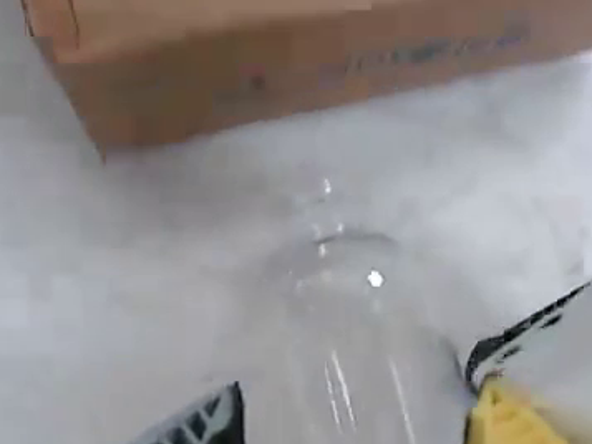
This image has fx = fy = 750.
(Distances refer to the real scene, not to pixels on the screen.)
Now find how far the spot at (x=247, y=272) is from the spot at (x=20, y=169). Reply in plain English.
It's about 2.7 in.
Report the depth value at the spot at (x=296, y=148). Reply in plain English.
Close to 8.6 in.
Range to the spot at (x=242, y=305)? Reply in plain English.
Looks like 7.8 in.
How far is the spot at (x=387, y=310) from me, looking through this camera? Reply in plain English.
7.9 in or so.
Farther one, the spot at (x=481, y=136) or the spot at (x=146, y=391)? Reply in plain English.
The more distant is the spot at (x=481, y=136).
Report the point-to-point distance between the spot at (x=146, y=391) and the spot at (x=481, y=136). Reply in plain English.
I get 4.7 in.
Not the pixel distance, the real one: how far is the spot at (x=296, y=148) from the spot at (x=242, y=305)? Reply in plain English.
I get 1.9 in.
